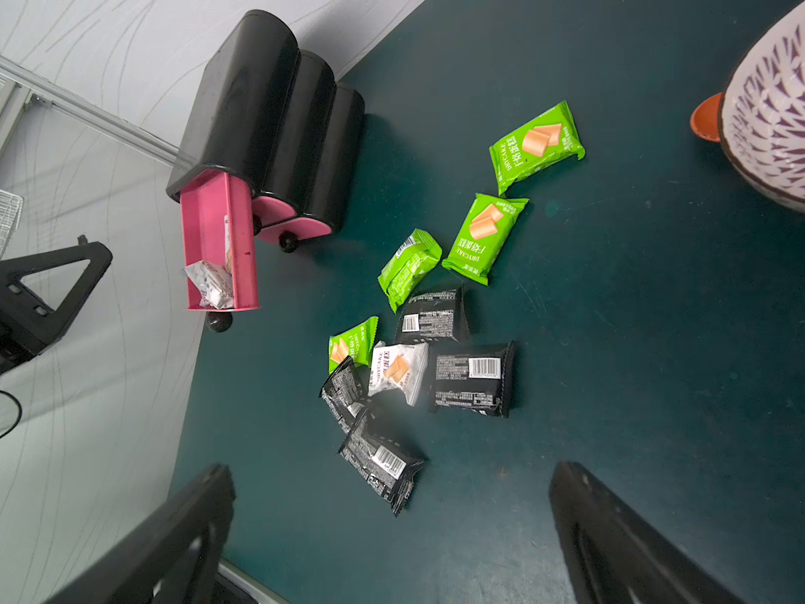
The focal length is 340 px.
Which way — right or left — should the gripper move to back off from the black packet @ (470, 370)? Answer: left
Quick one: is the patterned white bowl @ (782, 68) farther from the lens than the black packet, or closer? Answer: closer
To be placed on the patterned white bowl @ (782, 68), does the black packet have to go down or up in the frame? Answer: up
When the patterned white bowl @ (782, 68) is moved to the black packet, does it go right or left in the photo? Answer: left
